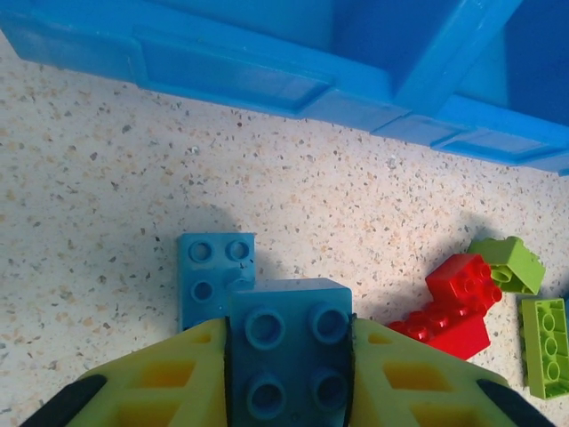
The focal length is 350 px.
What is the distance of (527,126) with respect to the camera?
19.3 centimetres

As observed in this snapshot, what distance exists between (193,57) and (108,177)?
0.068 metres

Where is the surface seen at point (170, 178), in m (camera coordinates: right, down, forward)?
(-0.054, -0.016, 0.163)

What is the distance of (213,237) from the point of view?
14.8 cm

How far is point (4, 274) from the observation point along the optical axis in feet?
0.439

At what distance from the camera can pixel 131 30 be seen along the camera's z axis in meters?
0.107

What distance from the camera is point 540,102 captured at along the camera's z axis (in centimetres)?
23.4

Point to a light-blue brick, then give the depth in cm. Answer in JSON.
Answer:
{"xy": [286, 342], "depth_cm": 8.2}

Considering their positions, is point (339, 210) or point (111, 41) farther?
point (339, 210)

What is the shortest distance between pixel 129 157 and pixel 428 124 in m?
0.142

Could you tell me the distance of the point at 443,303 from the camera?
0.204m

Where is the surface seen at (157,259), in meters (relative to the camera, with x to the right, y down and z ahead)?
(-0.057, 0.021, 0.156)

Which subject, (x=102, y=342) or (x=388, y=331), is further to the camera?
(x=102, y=342)

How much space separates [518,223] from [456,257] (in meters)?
0.077

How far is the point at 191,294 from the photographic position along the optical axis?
0.456 ft

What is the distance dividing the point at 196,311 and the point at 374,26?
152 millimetres

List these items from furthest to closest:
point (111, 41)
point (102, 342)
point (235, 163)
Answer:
1. point (235, 163)
2. point (102, 342)
3. point (111, 41)

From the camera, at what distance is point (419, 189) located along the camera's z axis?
0.221 metres
